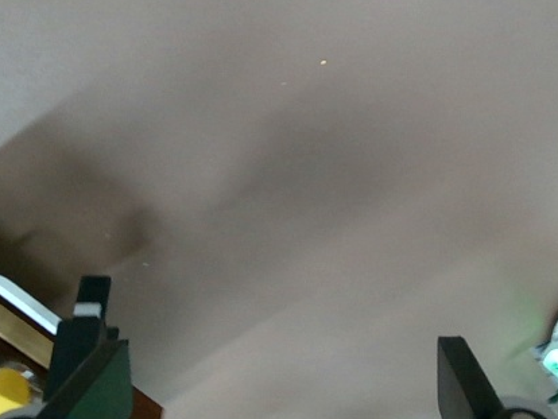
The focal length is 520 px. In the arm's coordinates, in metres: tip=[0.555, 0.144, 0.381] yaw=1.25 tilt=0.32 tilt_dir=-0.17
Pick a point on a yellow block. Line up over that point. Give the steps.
Yellow block: pixel (2, 390)
Spot straight below the gripper: (282, 52)
Offset right in the picture ≈ -0.261 m
Offset up in the picture ≈ -0.257 m
Picture right, in the arm's axes = (cos(yaw), sin(yaw)) = (cos(1.25), sin(1.25)) = (0.315, 0.949)
Picture up, in the arm's axes = (-sin(yaw), cos(yaw)) = (-0.949, 0.315)
Move = offset right · picture right + offset up · picture up = -0.261 · (0.315, 0.949) + (-0.257) · (-0.949, 0.315) = (0.162, -0.329) m
Goal = tip + move = (0.555, 0.144) + (0.162, -0.329) = (0.717, -0.185) m
Length of the move = √(0.162² + (-0.329)²) = 0.367 m
Already lined up (within 0.02 m)? 0.367 ≥ 0.02, so no
